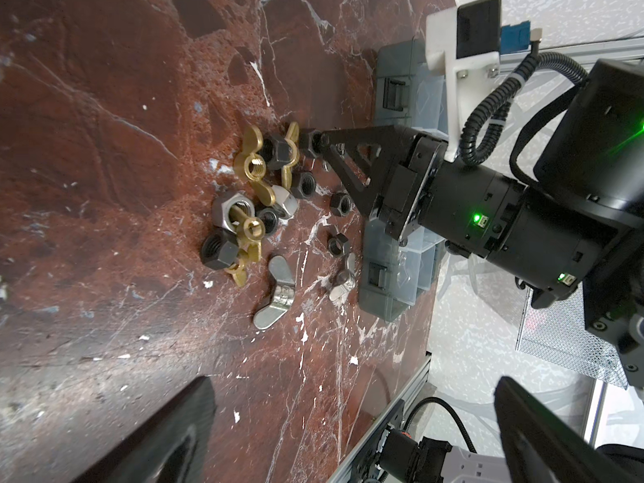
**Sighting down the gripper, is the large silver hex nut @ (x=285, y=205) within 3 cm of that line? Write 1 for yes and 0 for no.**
0

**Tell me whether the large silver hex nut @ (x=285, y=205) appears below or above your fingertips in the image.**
above

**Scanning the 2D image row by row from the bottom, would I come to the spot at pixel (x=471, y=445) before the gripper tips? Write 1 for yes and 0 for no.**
1

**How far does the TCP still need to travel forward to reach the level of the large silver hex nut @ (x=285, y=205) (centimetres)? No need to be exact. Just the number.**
12

